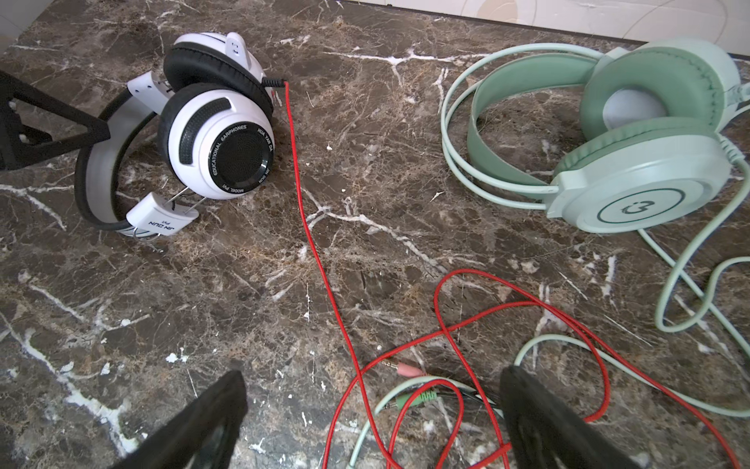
Q: If paint floods the photo upward from the bottom, does the pink plug located at (408, 369) stay clear of it longer than the mint-green headset located at (633, 194)?
1) yes
2) no
A: 2
Q: Using the usual image convention with the origin at the top-left corner, which has a greater row index: the white headset located at (219, 150) or the green plug located at (421, 399)?
1) the white headset
2) the green plug
A: 2
Q: If I nudge the white headset located at (219, 150) horizontally to decrease its separation from the gripper, does it move left or right?
1) left
2) right
A: 2
Q: If you faced the camera, which of your ears, right or left, would be farther from the white headset located at (219, 150)?
1) left
2) right
A: 1
Q: If a gradient fades the image to black at its top edge, which of the green plug located at (421, 399) or the white headset located at (219, 150) would be dimmed more?
1) the green plug
2) the white headset
A: 2
Q: If the green plug located at (421, 399) were slid left in the camera's view with the gripper held still, would the two get closer?
1) no
2) yes
A: 2
